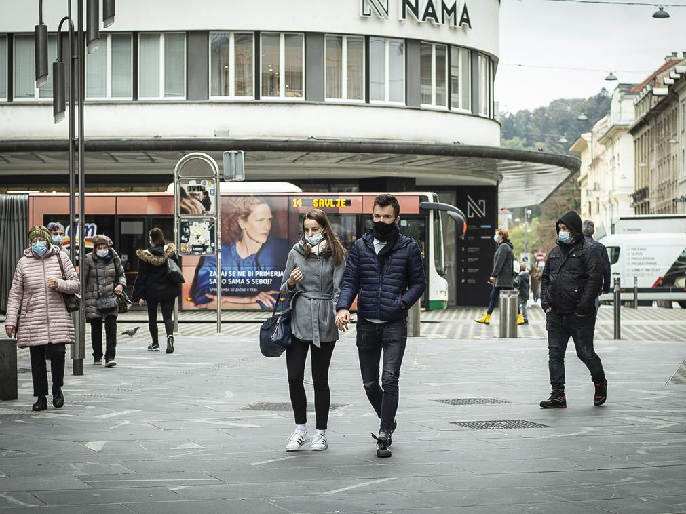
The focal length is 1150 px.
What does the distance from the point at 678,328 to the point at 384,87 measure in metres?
12.1

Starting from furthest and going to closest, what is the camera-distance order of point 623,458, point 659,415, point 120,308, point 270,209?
point 270,209 → point 120,308 → point 659,415 → point 623,458

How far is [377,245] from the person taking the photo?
848 centimetres

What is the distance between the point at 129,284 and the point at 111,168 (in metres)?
5.99

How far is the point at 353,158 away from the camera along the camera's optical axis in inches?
1249

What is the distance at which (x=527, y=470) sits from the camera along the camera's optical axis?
302 inches

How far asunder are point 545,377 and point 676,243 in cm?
2397

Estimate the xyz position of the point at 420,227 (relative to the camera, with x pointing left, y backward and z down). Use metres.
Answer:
(-1.84, -27.46, -0.70)

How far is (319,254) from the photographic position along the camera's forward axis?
8.55 metres

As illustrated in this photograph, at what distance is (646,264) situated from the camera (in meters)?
37.0

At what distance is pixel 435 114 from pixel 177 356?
17688 millimetres

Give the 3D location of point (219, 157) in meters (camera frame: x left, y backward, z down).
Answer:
(3.35, -31.21, -2.70)

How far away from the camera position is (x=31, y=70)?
31960 mm

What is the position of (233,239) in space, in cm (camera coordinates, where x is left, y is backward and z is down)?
(263, -2758, -41)

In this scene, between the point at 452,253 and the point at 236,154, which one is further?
the point at 452,253

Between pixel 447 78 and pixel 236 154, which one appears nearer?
pixel 236 154

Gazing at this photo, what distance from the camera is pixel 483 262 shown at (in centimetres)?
3500

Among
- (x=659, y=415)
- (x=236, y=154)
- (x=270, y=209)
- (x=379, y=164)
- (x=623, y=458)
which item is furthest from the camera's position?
(x=379, y=164)

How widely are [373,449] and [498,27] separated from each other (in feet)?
94.4

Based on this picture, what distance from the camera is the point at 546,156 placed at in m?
32.8

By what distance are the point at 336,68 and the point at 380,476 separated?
2568 cm

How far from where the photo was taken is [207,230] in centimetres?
2225
